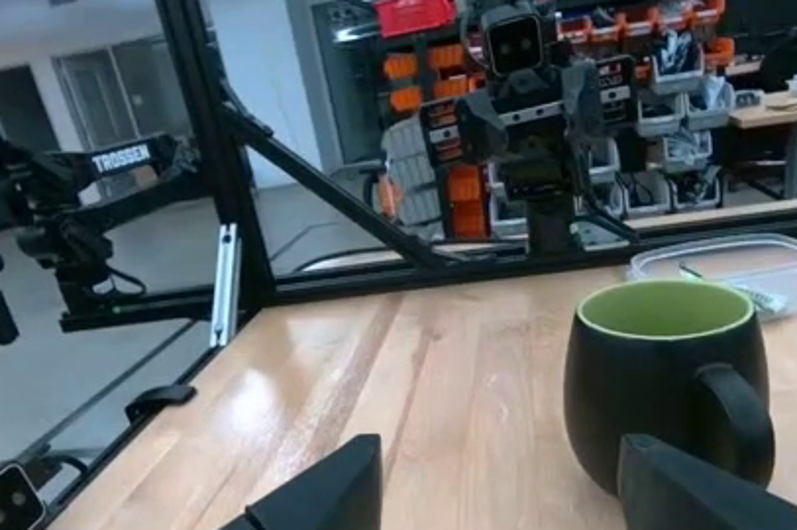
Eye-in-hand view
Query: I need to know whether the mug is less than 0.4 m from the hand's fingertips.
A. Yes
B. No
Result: A
